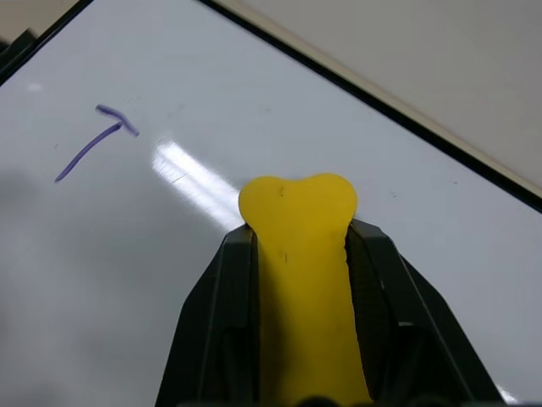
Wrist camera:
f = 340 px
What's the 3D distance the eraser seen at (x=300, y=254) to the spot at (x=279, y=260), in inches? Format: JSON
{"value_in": 0.2}
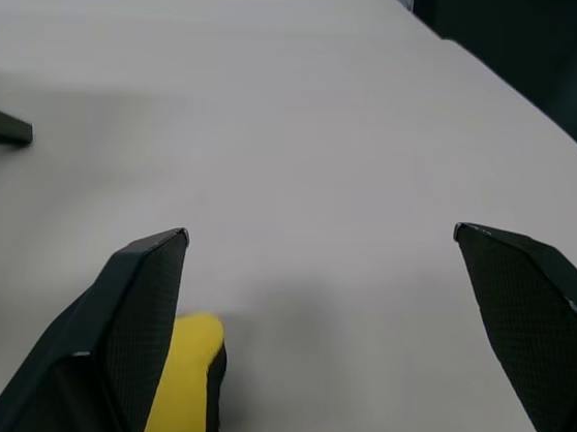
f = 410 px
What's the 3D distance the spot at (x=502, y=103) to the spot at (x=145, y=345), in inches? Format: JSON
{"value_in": 13.4}
